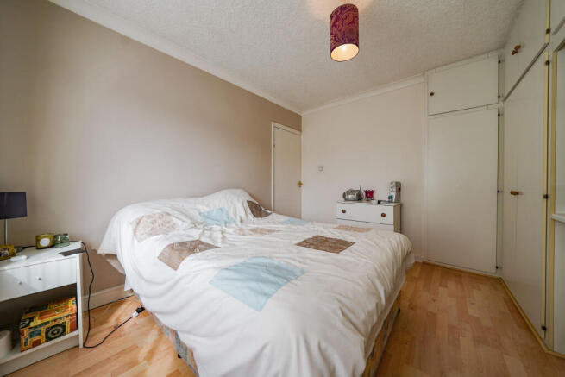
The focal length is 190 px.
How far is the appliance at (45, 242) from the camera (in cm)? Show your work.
Edge pixels: (35, 241), (54, 241)
Physical span ≈ 13.5 cm
Apparent span = 54 − 35 = 19 px
Depth = focal length × physical span ÷ apparent span = 190 × 13.5 ÷ 19 = 135.0 cm
